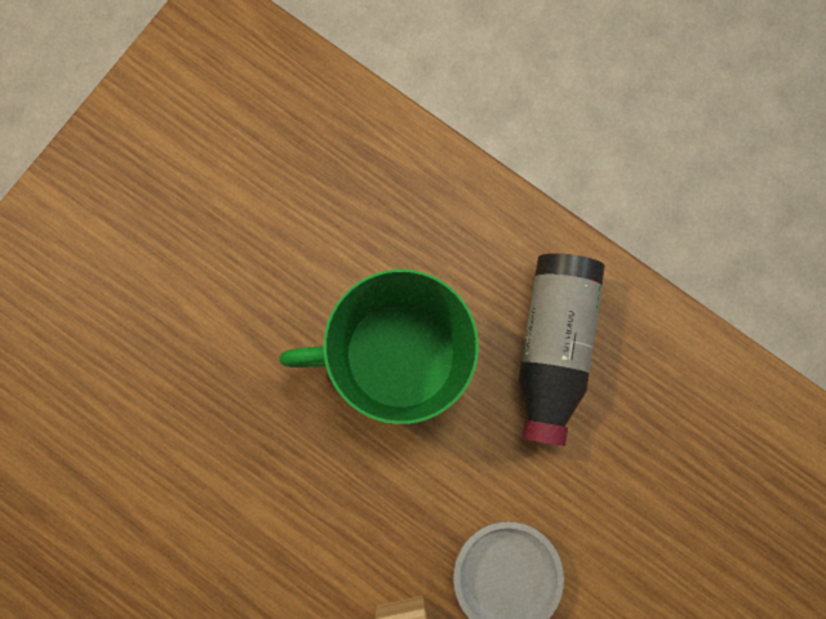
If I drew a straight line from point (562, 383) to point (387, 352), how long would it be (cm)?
12.8
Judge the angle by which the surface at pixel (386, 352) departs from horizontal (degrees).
0
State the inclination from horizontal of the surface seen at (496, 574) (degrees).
0
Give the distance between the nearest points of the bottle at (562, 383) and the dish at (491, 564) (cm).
5.8
